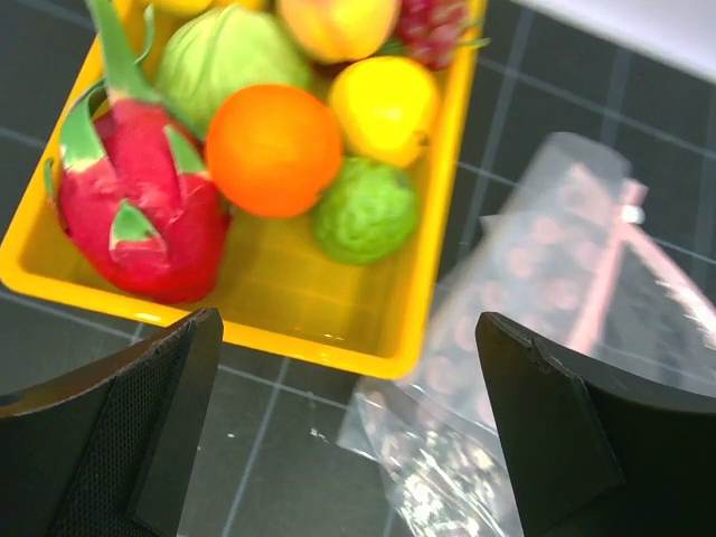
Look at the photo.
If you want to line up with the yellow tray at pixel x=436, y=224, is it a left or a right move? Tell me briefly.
Confirmed: right.
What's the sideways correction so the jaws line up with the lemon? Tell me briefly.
21 mm right, approximately.
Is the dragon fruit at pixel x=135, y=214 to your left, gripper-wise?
yep
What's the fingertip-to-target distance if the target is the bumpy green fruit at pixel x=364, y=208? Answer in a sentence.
The bumpy green fruit at pixel x=364, y=208 is 133 mm away.
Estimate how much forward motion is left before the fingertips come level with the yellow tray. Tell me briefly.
Looks like 125 mm.
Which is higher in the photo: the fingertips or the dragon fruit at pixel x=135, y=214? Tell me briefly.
The dragon fruit at pixel x=135, y=214 is higher in the photo.
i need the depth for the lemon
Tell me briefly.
Roughly 290 mm.
